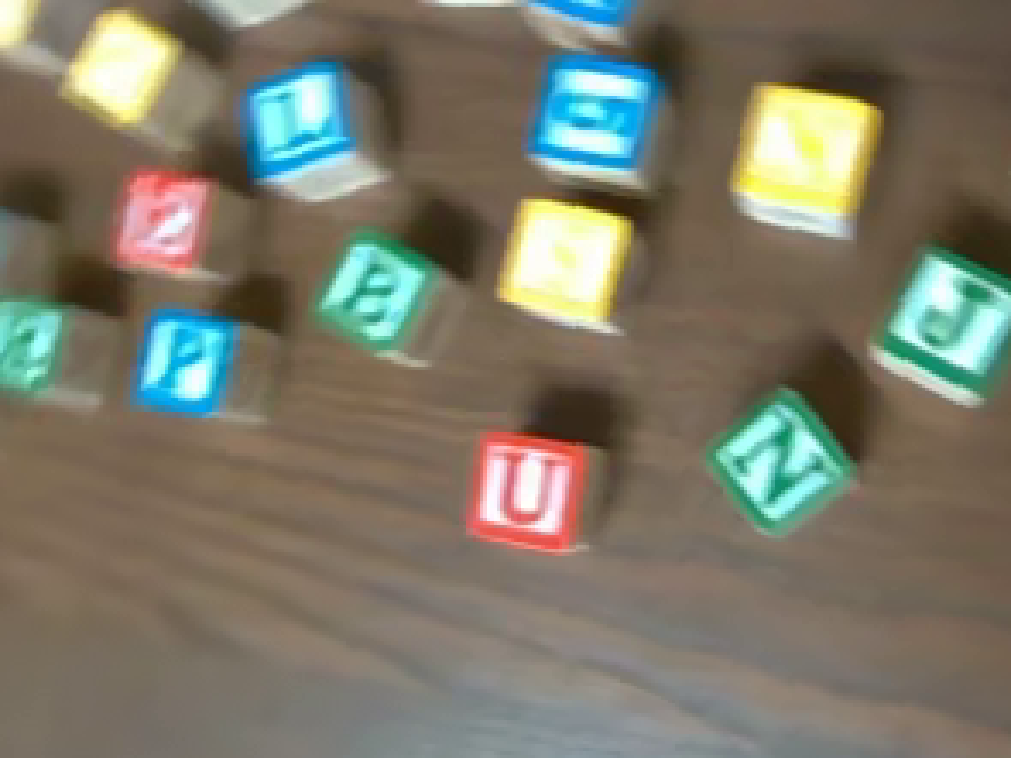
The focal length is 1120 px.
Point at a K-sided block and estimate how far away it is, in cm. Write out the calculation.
Location: (954, 327)
Edge pixels: (922, 387), (982, 267)
Size in the image = √((982 − 922)² + (387 − 267)²) = 134 px
Real size ≈ 3.4 cm
Distance from the camera = focal length × real size / size in the image = 1120 × 3.4 / 134 = 28.4 cm
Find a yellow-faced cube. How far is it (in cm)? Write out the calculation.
Location: (807, 132)
Edge pixels: (740, 145), (864, 173)
Size in the image = √((864 − 740)² + (173 − 145)²) = 127 px
Real size ≈ 3.4 cm
Distance from the camera = focal length × real size / size in the image = 1120 × 3.4 / 127 = 30.0 cm
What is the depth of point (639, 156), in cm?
31.1
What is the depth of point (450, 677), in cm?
35.2
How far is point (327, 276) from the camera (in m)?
0.37
